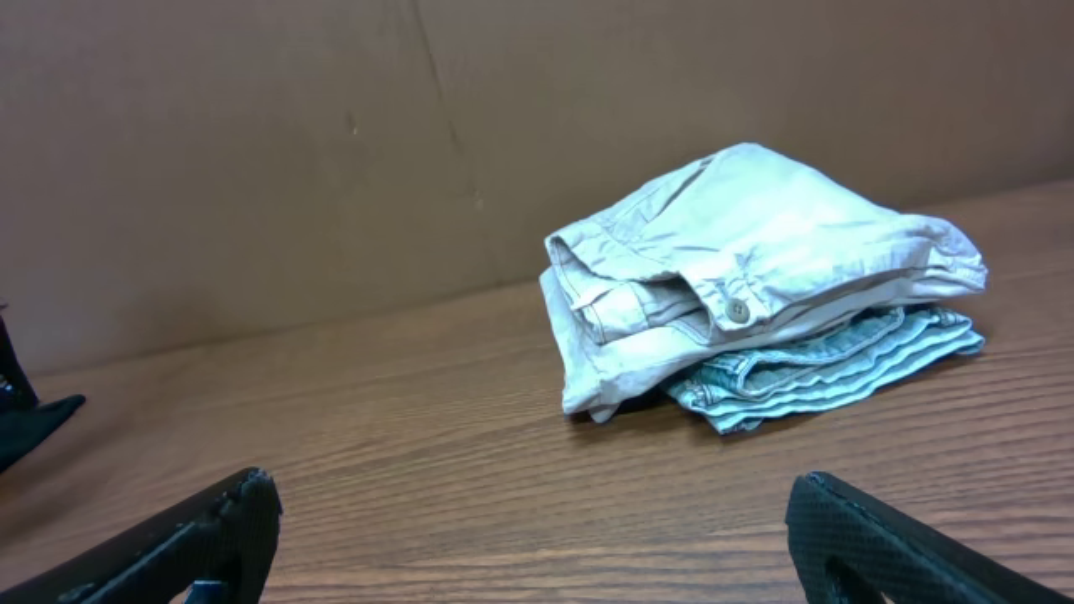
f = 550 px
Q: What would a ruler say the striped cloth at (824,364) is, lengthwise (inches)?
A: 8
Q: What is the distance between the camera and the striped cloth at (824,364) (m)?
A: 0.35
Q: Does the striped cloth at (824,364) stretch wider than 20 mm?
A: Yes
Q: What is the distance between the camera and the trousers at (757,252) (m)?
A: 0.36
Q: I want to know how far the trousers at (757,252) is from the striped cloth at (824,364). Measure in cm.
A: 8
